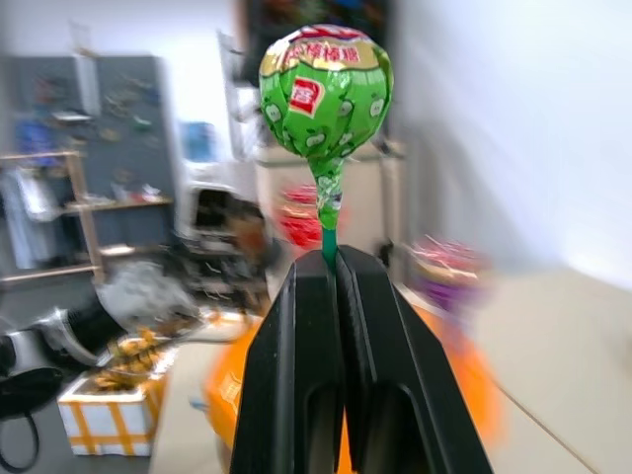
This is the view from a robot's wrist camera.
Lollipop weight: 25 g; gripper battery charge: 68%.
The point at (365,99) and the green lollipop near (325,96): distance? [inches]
0.4 in
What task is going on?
Picking up or placing lollipops
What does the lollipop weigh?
The lollipop weighs 25 g.
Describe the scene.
A black gripper holds a wrapped lollipop upright by its stick in a workshop-like room. Behind it are a blurry orange object, more colourful wrapped items and a pale tabletop. On the left are a robot arm, a white box with orange stripes and a wooden rack.
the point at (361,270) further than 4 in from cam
no
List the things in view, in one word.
Lollipops
